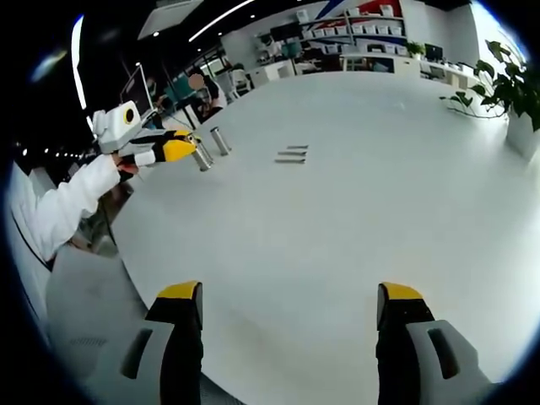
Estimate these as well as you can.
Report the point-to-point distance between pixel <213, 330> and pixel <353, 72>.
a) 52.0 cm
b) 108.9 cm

b

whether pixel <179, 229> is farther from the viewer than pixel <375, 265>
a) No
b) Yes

b

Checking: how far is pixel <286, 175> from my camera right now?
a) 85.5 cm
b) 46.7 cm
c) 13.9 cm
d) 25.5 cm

d

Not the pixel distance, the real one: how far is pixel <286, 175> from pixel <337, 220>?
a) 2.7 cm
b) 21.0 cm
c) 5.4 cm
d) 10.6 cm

d

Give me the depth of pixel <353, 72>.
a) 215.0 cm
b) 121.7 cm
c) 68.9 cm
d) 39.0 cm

c

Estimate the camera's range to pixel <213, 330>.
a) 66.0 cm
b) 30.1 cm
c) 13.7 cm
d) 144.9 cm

c

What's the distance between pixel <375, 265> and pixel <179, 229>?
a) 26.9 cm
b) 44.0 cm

a

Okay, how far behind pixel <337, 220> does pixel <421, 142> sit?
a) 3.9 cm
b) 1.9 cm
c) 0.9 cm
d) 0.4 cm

a

